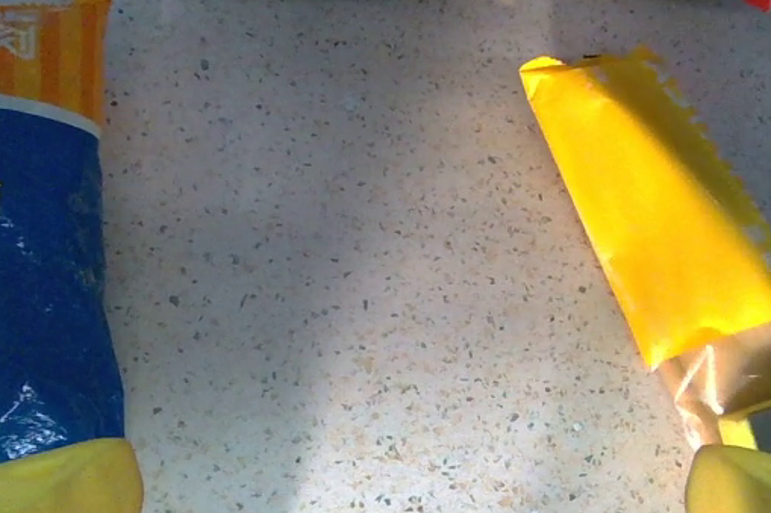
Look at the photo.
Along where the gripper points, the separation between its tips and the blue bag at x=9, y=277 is 7.8 centimeters.
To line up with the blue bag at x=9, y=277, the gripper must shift left.
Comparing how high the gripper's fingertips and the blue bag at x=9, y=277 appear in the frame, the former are lower.
